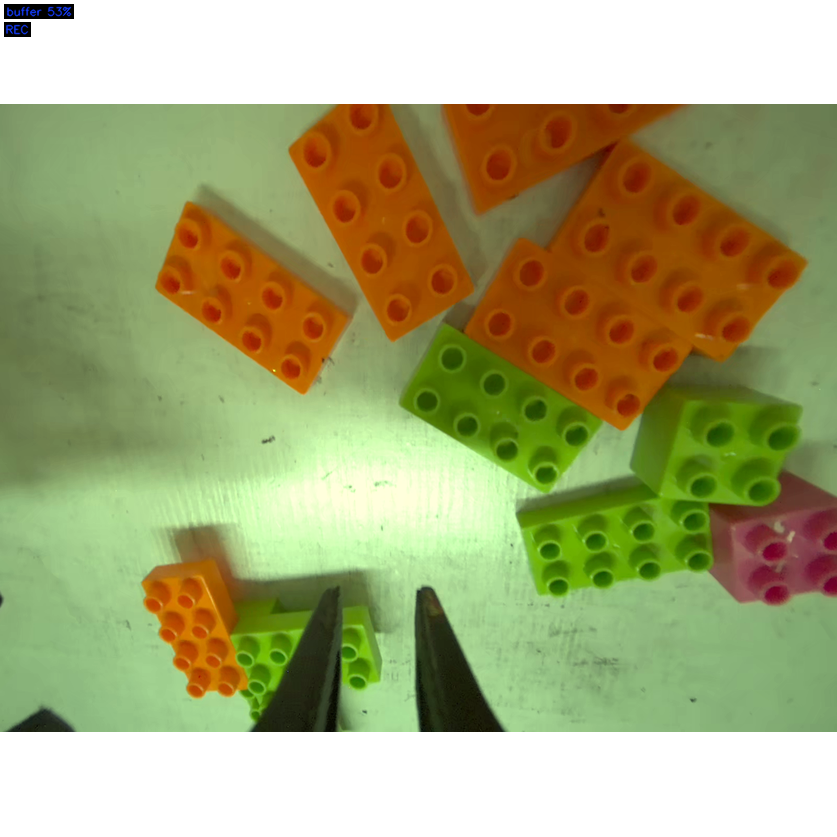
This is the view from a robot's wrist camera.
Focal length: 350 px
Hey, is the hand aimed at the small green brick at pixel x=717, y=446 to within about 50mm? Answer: Nope
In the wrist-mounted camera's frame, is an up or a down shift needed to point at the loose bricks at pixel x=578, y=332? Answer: Up
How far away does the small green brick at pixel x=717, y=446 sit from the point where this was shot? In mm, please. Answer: 106mm
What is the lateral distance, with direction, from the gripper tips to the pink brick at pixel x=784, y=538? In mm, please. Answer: 132mm right
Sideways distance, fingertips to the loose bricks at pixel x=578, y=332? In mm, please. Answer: 65mm right
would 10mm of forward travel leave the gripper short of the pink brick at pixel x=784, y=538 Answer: Yep
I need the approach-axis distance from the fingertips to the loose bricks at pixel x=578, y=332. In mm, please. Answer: 50mm
